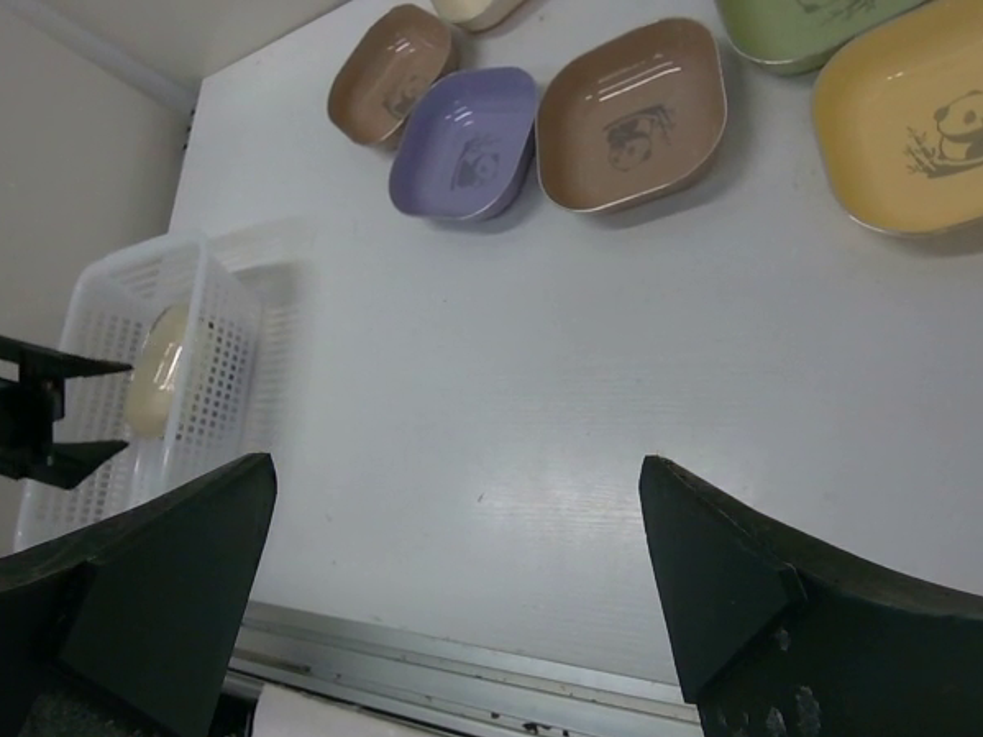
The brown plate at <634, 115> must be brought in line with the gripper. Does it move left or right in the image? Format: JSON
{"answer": "left"}
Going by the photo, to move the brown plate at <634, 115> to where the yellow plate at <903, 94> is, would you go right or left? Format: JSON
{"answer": "right"}
